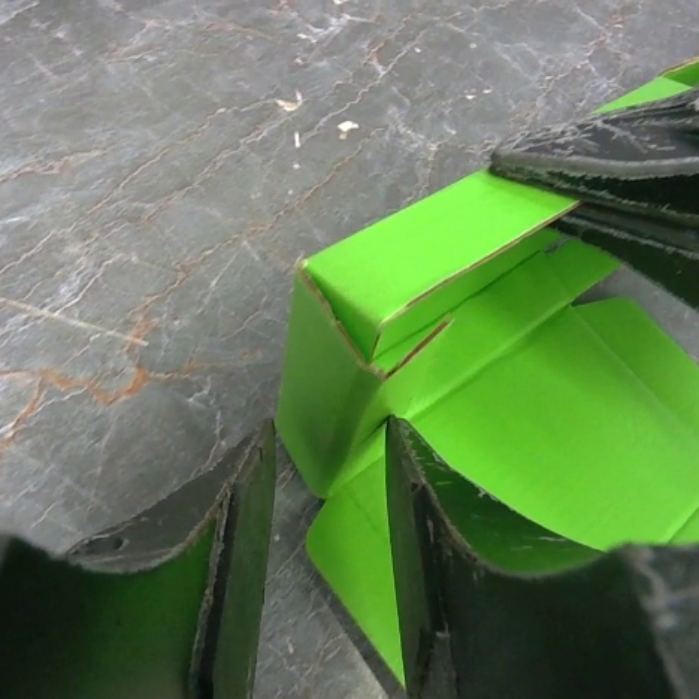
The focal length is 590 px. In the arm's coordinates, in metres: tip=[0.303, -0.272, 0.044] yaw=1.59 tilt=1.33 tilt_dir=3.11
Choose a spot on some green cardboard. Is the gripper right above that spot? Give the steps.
Green cardboard: at (622, 463)
Going straight down, the gripper lands at: (328, 436)
Offset right in the image ≈ 0.106 m
Offset up in the image ≈ 0.006 m, after correcting for the viewing angle (in raw pixels, the point is below the landing spot)
Image right, in the arm's axes = (cos(yaw), sin(yaw)) = (cos(1.59), sin(1.59)) = (-0.019, 1.000)
Image up, in the arm's axes = (-sin(yaw), cos(yaw)) = (-1.000, -0.019)
Move = offset right × image right + offset up × image up = 0.106 × (-0.019, 1.000) + 0.006 × (-1.000, -0.019) = (-0.008, 0.106) m
New position = tip + move = (0.303, -0.272) + (-0.008, 0.106) = (0.295, -0.166) m
Distance to move = √((-0.008)² + 0.106²) = 0.106 m
Lined up (within 0.02 m)? 0.106 ≥ 0.02, so no
